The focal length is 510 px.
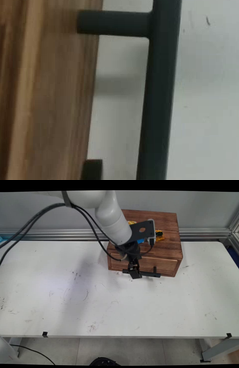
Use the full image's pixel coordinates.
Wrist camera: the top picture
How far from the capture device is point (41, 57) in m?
0.23

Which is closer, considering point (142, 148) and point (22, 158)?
point (22, 158)

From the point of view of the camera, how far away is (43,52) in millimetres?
234

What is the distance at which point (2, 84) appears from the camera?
21.3 centimetres

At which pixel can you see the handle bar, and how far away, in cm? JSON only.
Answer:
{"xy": [153, 108], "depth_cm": 26.2}

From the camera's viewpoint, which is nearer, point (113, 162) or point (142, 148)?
point (142, 148)

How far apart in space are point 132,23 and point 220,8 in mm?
88

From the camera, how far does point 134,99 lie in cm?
34.1

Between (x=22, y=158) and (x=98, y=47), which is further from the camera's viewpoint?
(x=98, y=47)

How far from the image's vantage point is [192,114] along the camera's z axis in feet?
1.09

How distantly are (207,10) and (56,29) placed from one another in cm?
12.9

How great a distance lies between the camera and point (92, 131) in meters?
0.34

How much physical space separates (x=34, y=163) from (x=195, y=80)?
0.460 ft

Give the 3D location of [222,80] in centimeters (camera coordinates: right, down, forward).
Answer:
(6.7, -0.6, 33.1)

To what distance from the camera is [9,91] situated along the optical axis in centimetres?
21.5

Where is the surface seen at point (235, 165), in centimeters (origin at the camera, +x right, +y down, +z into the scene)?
(7.3, 4.7, 32.4)

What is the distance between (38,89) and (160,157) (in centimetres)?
7.4

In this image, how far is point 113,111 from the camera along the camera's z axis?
34.2 centimetres
